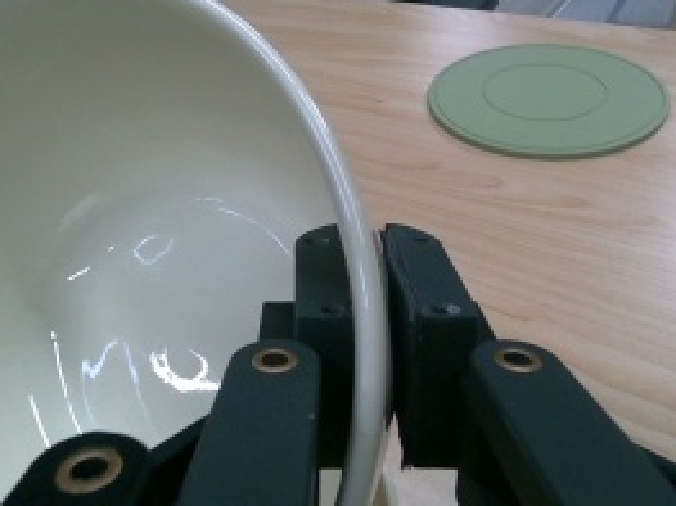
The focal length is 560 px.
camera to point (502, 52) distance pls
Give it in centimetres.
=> 45.1 centimetres
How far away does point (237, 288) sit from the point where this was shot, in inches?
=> 6.3 inches
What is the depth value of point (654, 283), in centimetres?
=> 27.0 centimetres
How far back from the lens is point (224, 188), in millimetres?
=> 163 millimetres
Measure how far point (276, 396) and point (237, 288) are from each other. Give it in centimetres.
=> 10.0 centimetres
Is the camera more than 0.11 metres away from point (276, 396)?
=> no
